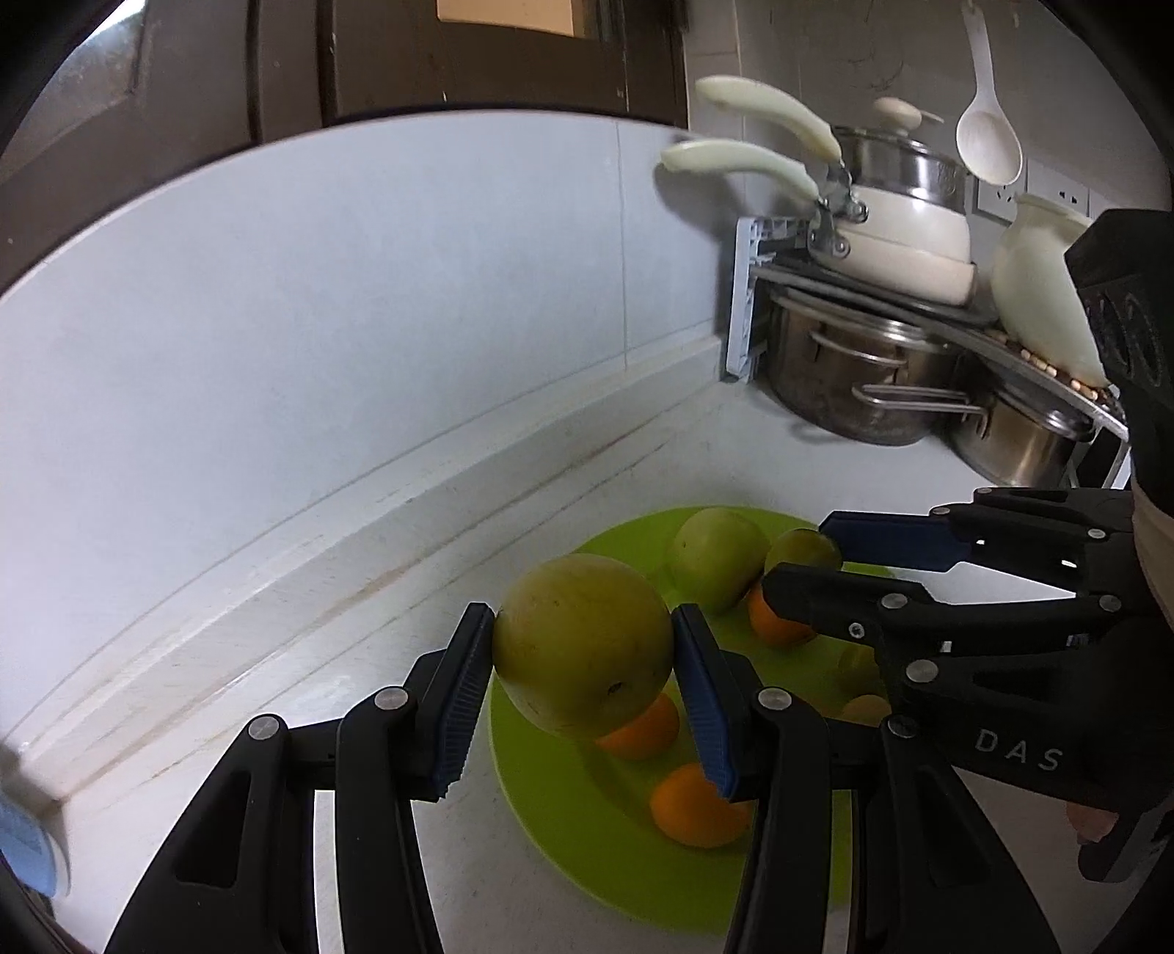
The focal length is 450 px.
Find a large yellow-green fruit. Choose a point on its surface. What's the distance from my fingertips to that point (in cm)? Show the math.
Where the fingertips would meet: at (581, 615), depth ~ 13.1 cm
Large yellow-green fruit: at (580, 630), depth ~ 9.9 cm
Ahead = object depth - fingertip depth = 9.9 - 13.1 = -3.2 cm
Right of the fingertips ~ 0.0 cm
Down from the fingertips ~ -0.5 cm
Distance = sqrt(ahead**2 + right**2 + down**2) = sqrt((-3.2)**2 + 0.0**2 + (-0.5)**2) = 3.2 cm
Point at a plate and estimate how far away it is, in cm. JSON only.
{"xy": [577, 800], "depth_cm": 14.5}
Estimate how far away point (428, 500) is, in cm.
25.6
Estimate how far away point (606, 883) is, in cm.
11.5
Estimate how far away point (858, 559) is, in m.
0.143
